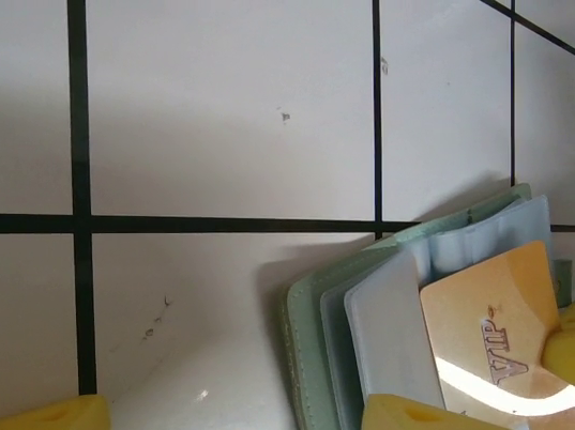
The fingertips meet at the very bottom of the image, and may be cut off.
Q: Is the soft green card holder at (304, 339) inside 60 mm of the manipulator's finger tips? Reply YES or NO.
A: YES
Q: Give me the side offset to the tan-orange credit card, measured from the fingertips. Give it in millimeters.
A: right 98
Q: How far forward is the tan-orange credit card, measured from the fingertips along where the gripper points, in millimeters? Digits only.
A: 66
